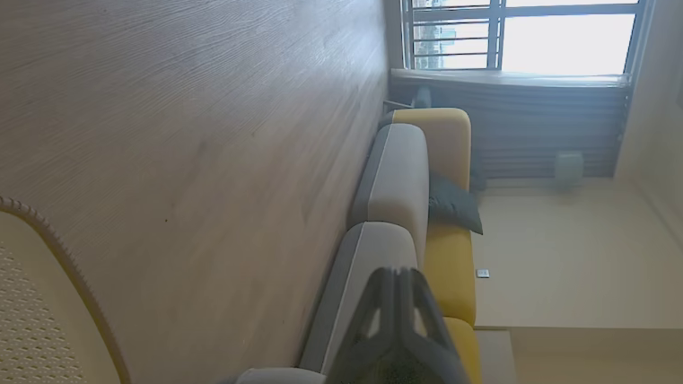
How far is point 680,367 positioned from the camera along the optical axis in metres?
2.326

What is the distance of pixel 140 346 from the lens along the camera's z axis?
0.753m

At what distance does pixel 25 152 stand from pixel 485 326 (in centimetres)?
244.9

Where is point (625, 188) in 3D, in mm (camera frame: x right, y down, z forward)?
(2583, -42, 3688)

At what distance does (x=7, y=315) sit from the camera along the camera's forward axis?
0.466 m

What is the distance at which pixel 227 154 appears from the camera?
1.072m

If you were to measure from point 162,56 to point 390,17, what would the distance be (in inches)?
123.94

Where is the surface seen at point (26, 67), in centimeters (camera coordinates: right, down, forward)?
(-37.9, -14.9, 59.3)

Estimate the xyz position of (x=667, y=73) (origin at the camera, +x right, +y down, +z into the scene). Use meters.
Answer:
(2.715, -1.018, 3.365)

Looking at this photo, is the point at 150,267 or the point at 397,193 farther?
the point at 397,193

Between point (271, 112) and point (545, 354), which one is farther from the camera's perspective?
point (545, 354)

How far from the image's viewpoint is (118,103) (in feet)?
2.428

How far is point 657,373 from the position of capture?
2316 millimetres

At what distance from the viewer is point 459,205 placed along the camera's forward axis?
293.7 cm

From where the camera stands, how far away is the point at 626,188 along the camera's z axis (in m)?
3.685

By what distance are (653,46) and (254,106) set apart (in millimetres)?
3604

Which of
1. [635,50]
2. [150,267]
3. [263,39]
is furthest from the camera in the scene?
[635,50]

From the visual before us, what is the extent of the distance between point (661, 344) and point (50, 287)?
305.5cm

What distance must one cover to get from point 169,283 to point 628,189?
13.405 feet

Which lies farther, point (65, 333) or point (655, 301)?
point (655, 301)

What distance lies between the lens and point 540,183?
3.931 metres

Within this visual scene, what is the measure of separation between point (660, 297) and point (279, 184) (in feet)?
8.598

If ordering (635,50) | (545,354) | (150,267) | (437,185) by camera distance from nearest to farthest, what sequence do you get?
1. (150,267)
2. (545,354)
3. (437,185)
4. (635,50)
